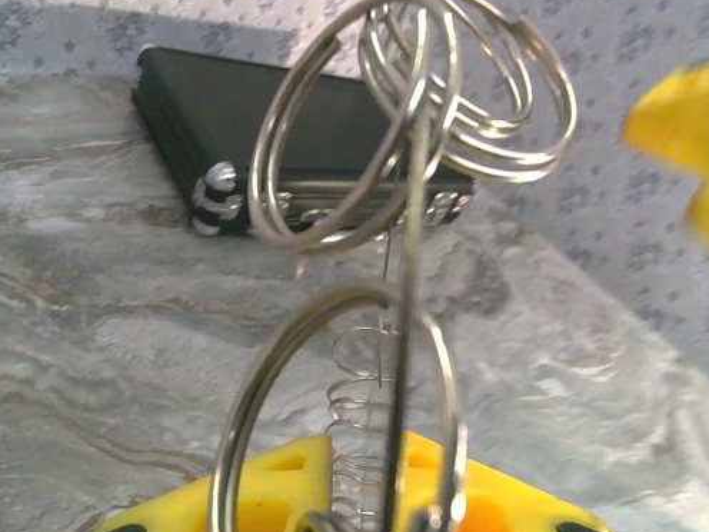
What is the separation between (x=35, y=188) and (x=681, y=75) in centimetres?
41.1

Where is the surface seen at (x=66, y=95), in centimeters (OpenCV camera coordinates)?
(-26.7, -15.8, 50.6)

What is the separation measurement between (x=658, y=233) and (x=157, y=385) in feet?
2.049

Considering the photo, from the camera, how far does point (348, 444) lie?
8.6 cm

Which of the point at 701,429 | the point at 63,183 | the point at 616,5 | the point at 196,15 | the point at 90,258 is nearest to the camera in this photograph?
the point at 90,258

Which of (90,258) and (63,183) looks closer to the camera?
(90,258)

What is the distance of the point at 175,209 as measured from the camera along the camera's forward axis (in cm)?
45.4

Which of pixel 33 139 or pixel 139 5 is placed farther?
pixel 139 5

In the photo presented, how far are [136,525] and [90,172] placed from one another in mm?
435

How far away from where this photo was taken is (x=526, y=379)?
48.5cm

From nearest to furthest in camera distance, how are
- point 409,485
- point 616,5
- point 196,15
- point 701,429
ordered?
point 409,485
point 701,429
point 196,15
point 616,5

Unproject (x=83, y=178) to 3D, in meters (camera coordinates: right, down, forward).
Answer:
(-0.215, -0.070, 0.435)

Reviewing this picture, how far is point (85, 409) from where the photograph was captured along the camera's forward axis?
0.992 feet

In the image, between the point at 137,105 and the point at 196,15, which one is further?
the point at 196,15

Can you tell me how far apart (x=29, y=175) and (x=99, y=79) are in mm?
180

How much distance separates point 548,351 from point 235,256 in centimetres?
30.1

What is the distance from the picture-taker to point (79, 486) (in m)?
0.273

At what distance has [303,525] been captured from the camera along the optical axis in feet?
0.213

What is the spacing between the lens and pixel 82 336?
334 mm

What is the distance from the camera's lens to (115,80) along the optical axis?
1.830 feet

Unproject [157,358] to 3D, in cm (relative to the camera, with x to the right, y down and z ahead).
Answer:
(-12.2, 5.7, 34.6)

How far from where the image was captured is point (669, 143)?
0.232 meters

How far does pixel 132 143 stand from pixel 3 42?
0.155 meters
